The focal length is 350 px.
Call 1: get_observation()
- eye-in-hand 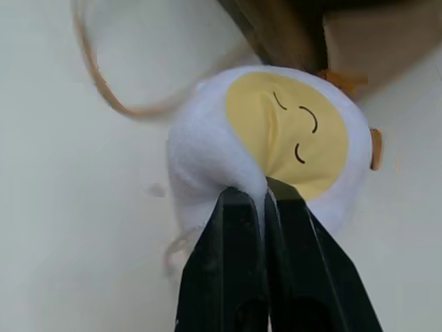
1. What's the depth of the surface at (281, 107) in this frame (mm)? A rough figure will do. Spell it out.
one hundred thirteen millimetres
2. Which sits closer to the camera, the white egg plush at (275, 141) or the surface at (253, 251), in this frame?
the surface at (253, 251)
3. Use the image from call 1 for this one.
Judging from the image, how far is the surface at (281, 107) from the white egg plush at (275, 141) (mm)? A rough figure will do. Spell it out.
fifteen millimetres
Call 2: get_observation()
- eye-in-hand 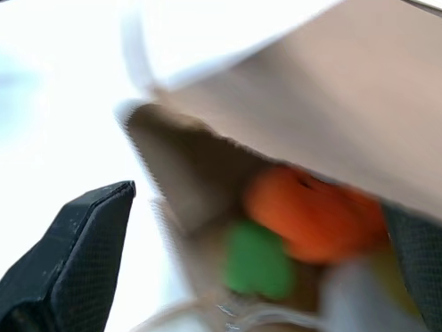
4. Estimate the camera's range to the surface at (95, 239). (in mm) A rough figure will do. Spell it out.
seventy-two millimetres
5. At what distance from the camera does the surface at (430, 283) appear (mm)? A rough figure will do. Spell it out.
seventy-six millimetres
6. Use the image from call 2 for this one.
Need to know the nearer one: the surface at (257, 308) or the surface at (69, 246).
the surface at (69, 246)
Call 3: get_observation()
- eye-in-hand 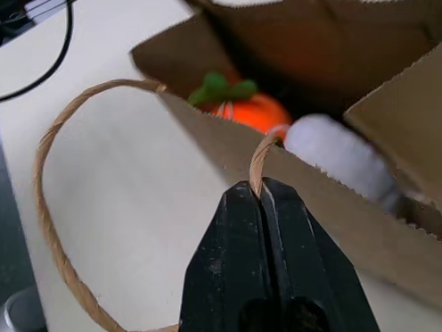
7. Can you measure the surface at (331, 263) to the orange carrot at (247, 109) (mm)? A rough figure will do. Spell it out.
two hundred nine millimetres
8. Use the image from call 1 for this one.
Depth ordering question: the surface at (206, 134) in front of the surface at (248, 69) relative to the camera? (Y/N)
Y
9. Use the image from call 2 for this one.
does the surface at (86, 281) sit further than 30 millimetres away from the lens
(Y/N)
Y
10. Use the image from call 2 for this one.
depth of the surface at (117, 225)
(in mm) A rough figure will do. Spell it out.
eighty-seven millimetres
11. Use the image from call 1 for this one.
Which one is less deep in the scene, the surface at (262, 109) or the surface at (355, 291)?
the surface at (355, 291)
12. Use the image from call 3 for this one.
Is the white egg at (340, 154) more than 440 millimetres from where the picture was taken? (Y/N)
N
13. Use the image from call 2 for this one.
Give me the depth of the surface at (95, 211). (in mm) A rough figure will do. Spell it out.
seventy-four millimetres
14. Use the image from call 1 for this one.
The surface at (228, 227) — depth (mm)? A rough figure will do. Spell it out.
seventy-one millimetres
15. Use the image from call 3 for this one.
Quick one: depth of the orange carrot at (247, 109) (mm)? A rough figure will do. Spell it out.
two hundred sixty-six millimetres
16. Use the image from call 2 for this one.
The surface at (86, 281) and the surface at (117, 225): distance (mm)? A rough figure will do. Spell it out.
twenty millimetres
